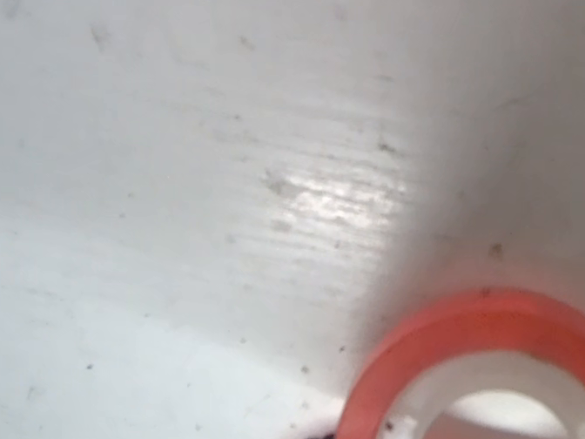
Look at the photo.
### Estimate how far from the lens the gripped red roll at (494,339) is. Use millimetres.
86 mm

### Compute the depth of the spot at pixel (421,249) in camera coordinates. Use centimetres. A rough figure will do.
9 cm

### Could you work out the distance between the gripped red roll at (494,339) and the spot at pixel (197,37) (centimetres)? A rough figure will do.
6 cm

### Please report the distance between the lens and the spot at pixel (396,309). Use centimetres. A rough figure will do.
10 cm

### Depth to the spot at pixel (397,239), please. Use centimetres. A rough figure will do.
9 cm

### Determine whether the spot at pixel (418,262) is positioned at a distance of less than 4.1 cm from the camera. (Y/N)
N

